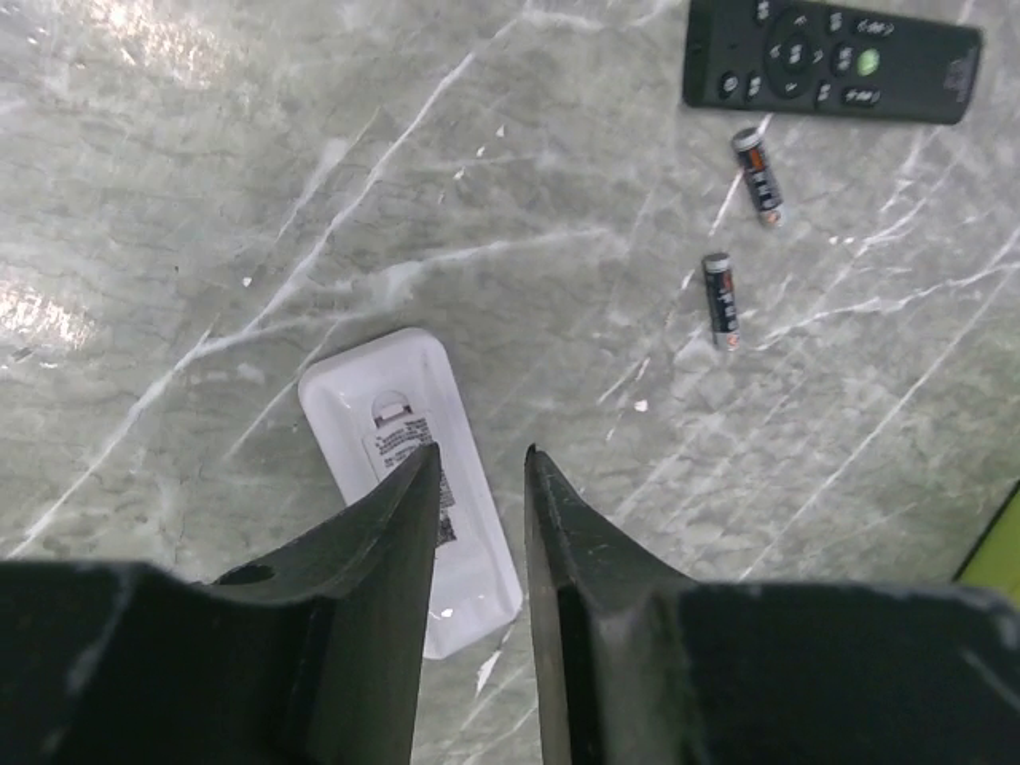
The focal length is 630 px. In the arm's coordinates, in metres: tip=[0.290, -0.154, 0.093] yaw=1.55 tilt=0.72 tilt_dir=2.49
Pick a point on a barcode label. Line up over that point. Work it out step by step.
Barcode label: at (394, 442)
Where the gripper would land: (404, 388)
Gap right in the image: about -0.006 m
Gap up in the image: about -0.018 m
Image right, in the arm's axes = (cos(yaw), sin(yaw)) = (cos(1.55), sin(1.55)) = (0.021, 1.000)
Image up, in the arm's axes = (-sin(yaw), cos(yaw)) = (-1.000, 0.021)
Move = gap right * image right + gap up * image up = -0.006 * (0.021, 1.000) + (-0.018) * (-1.000, 0.021) = (0.018, -0.006) m
Target = tip + move = (0.290, -0.154) + (0.018, -0.006) = (0.308, -0.160) m
Distance to move = sqrt(0.018^2 + (-0.006)^2) = 0.019 m
Lined up before the move (within 0.02 m)? 0.019 < 0.02, so yes
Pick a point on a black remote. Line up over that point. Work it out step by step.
Black remote: at (759, 54)
Where the gripper would land: (404, 388)
Gap right in the image: about 0.135 m
Gap up in the image: about 0.108 m
Image right, in the arm's axes = (cos(yaw), sin(yaw)) = (cos(1.55), sin(1.55)) = (0.021, 1.000)
Image up, in the arm's axes = (-sin(yaw), cos(yaw)) = (-1.000, 0.021)
Move = gap right * image right + gap up * image up = 0.135 * (0.021, 1.000) + 0.108 * (-1.000, 0.021) = (-0.105, 0.137) m
Target = tip + move = (0.290, -0.154) + (-0.105, 0.137) = (0.185, -0.017) m
Distance to move = sqrt((-0.105)^2 + 0.137^2) = 0.173 m
Lined up before the move (within 0.02 m)? 0.173 >= 0.02, so no
